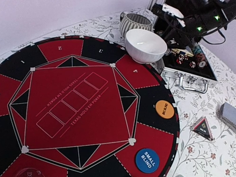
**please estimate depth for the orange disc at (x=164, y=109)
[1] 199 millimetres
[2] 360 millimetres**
[2]

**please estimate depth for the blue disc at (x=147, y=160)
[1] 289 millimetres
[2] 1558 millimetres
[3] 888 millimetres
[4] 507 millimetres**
[1]

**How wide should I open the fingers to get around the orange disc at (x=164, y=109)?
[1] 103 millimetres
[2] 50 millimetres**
[2]

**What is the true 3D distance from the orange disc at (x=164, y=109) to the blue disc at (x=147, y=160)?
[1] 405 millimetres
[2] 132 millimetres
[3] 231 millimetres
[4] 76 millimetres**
[2]

